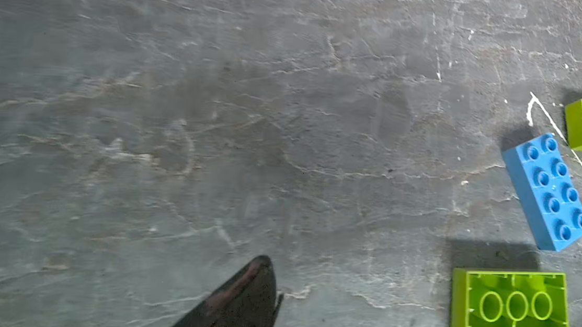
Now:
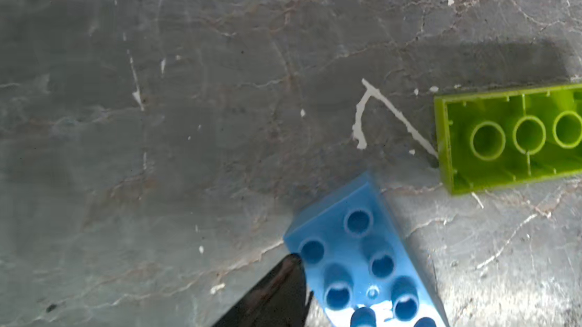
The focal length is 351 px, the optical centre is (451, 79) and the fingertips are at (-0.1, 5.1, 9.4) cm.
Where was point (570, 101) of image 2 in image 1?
out of view
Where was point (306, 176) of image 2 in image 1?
[506, 133]
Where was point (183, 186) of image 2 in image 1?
[454, 123]
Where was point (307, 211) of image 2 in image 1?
[513, 147]
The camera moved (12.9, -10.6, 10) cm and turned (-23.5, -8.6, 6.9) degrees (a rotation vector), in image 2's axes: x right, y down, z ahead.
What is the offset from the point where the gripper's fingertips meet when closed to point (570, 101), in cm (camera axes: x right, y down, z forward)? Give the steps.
In image 1: out of view, so can't triangulate
Depth by eye: about 13.6 cm
Right of the camera = (x - centre x) * depth / focal length = (570 - 451) * 13.6 / 351 = 4.6 cm
Down from the camera = (y - centre y) * depth / focal length = (101 - 79) * 13.6 / 351 = 0.9 cm
Offset = (right, down, depth) - fingertips = (4.6, 0.9, 13.6) - (-0.1, 5.1, 9.4) = (4.7, -4.2, 4.2) cm
If I closed now, would that point be between the fingertips? no
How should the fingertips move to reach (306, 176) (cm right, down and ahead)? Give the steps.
In image 1: (506, 133)
Lens distortion: small
With the camera's turn undone = (506, 133) rotated by (23.5, 8.6, -6.9) degrees = (562, -25)
Disparity in x = 562 - 306 = 256 px
Pixels from centre = 562 - 451 = 111 px
Depth = (focal length * move right - pixels from centre * move ahead) / disparity = (351 * 12.9 - 111 * 10) / 256 = (4527.9 - 1110) / 256 = 3417.9 / 256 = 13.4 cm
Right of the camera: about -5.5 cm
Down from the camera: about 3.5 cm
Offset = (right, down, depth) - fingertips = (-5.5, 3.5, 13.4) - (-0.1, 5.1, 9.4) = (-5.4, -1.6, 4.0) cm
If I closed now, would that point be between the fingertips? no
